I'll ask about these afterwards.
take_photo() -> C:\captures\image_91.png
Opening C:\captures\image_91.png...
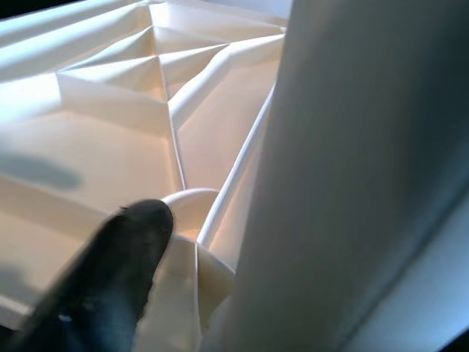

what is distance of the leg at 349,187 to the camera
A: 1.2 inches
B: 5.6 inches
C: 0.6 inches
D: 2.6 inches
D: 2.6 inches
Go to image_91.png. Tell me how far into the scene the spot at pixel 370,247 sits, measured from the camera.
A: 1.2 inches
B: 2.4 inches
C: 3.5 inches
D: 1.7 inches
B: 2.4 inches
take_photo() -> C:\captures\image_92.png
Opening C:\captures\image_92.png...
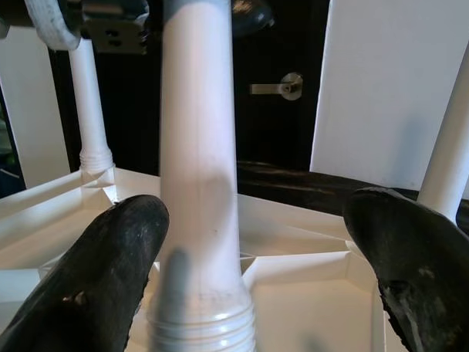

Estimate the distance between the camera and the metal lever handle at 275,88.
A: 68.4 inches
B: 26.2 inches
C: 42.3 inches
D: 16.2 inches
B: 26.2 inches
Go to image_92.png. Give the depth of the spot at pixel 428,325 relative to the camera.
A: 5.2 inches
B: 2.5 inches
B: 2.5 inches
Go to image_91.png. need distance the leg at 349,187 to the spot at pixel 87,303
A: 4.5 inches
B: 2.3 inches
B: 2.3 inches
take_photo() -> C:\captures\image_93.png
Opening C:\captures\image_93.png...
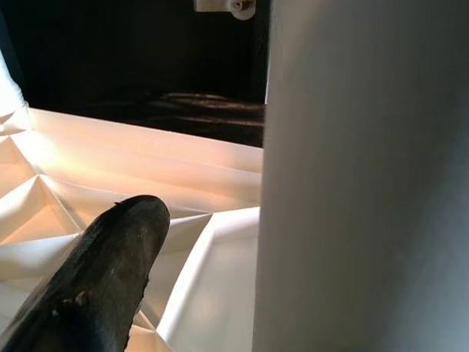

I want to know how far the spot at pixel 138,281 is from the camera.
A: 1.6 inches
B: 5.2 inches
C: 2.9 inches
C: 2.9 inches
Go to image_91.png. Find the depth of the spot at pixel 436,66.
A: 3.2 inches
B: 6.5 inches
A: 3.2 inches
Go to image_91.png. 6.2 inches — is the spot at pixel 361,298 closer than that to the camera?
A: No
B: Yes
B: Yes
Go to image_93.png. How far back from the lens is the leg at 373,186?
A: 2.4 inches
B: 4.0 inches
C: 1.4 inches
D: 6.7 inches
A: 2.4 inches
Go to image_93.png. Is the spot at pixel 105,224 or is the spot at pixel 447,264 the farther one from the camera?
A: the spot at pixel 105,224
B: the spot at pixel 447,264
A: the spot at pixel 105,224
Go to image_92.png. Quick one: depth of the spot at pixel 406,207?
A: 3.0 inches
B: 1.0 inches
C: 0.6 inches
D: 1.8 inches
A: 3.0 inches
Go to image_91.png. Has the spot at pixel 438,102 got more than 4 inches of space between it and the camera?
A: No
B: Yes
A: No
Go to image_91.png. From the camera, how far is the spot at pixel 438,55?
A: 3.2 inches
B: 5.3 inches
A: 3.2 inches
